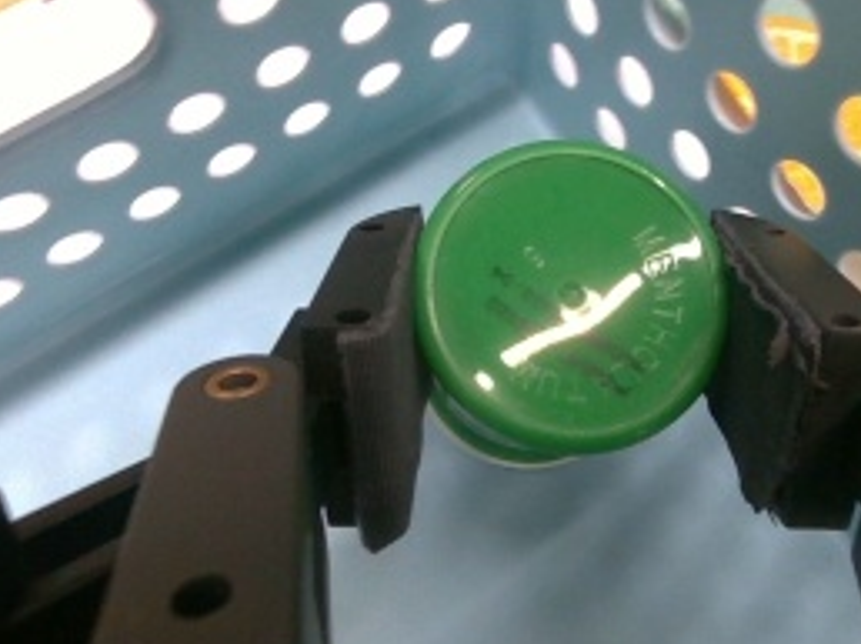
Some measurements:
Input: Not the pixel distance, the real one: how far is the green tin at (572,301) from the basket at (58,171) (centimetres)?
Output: 7.8
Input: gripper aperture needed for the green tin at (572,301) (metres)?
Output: 0.036
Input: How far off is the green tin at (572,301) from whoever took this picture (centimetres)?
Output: 8.3
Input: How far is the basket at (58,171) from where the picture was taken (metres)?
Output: 0.104
